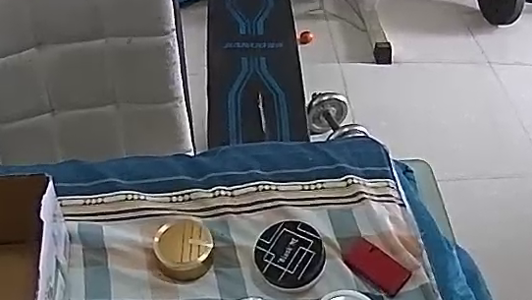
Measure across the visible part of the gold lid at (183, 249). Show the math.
True size ≈ 6.9 cm
Edge pixels: (183, 218), (183, 280)
Size in pixels = 280 - 218 = 62 px
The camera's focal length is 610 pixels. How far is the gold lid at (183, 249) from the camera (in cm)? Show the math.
Distance = focal length × true size / size in pixels = 610 × 6.9 / 62 = 67.9 cm
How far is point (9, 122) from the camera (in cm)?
106.0
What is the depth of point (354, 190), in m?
0.698
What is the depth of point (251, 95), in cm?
176.7
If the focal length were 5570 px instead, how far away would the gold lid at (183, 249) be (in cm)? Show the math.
Distance = focal length × true size / size in pixels = 5570 × 6.9 / 62 = 619.9 cm
